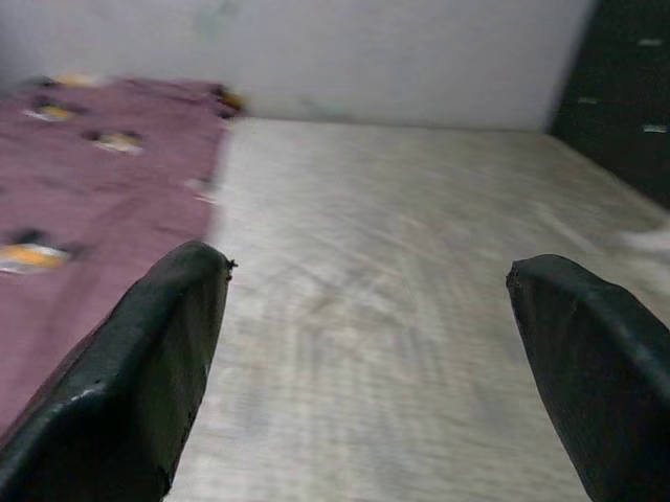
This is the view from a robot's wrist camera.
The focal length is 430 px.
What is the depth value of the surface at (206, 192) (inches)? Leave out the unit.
34.7
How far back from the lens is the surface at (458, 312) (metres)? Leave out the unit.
0.680
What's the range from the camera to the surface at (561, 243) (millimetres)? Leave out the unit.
886
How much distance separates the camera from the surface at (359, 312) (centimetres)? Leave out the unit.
66.0
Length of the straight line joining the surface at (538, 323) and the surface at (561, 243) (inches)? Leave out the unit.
35.5
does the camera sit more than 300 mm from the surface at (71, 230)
Yes.
